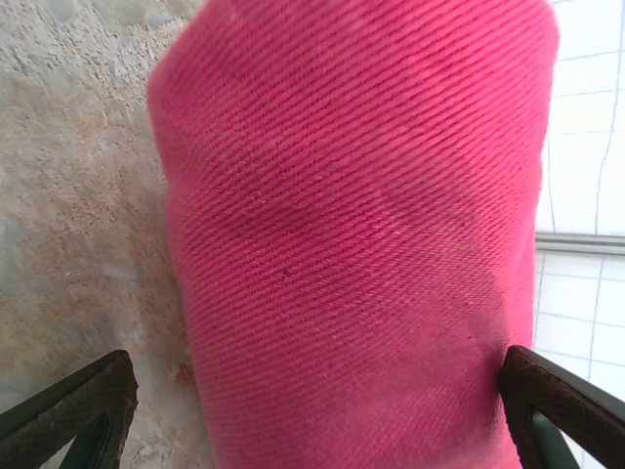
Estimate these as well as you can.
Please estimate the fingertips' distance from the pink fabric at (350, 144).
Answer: 2.3 in
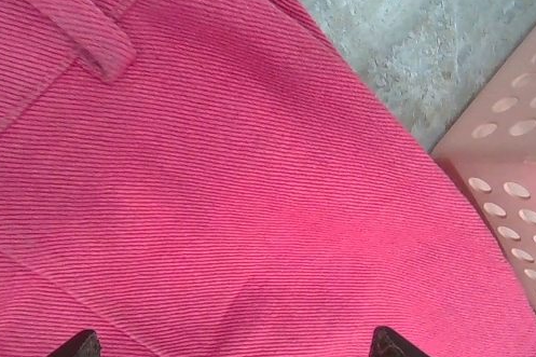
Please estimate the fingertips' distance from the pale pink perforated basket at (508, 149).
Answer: 4.9 in
